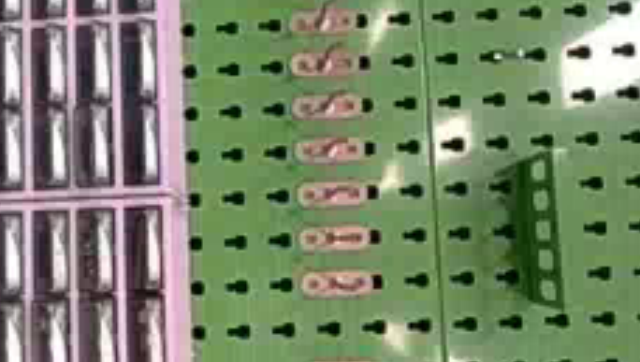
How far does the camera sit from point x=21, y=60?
About 52.3cm from the camera.
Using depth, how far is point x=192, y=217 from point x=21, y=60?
Straight line: 25.2cm.
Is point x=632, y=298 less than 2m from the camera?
Yes
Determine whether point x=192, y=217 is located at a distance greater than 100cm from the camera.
No
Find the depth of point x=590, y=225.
Close to 73.1cm.
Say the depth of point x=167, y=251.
Roughly 52.2cm from the viewpoint.
